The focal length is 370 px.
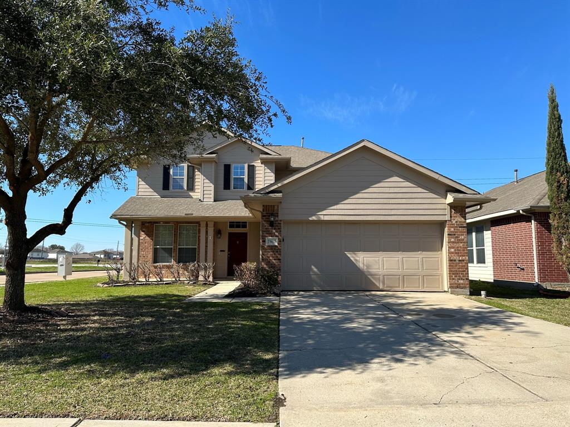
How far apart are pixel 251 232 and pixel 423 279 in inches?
297

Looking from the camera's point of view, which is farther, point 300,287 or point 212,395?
point 300,287

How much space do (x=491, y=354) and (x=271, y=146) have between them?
16.7 m

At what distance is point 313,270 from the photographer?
11.5 m

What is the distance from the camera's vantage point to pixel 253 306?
353 inches

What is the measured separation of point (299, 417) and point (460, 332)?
4.30 meters

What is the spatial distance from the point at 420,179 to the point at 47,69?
32.6ft

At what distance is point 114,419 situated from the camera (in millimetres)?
3150

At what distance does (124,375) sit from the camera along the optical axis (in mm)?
4164

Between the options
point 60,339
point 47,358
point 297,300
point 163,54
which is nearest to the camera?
point 47,358

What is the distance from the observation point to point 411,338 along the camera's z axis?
5934 mm

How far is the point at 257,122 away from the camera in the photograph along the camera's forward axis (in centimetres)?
892

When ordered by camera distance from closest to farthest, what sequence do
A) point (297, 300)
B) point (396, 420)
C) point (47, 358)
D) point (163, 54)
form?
point (396, 420) < point (47, 358) < point (163, 54) < point (297, 300)

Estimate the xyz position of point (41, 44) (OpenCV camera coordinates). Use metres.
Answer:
(-4.01, -2.79, 6.07)

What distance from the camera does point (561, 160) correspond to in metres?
11.3

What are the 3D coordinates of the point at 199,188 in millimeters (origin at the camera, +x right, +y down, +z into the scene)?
(-3954, -1172, 17047)

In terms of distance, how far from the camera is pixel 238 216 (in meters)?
14.9

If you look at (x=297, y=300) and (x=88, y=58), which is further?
(x=297, y=300)

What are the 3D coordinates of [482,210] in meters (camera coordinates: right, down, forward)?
(8.81, -0.14, 16.45)

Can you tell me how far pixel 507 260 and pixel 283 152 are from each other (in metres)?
11.8

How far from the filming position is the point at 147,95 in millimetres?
6668

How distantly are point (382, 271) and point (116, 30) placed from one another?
945 cm

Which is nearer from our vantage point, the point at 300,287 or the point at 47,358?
the point at 47,358
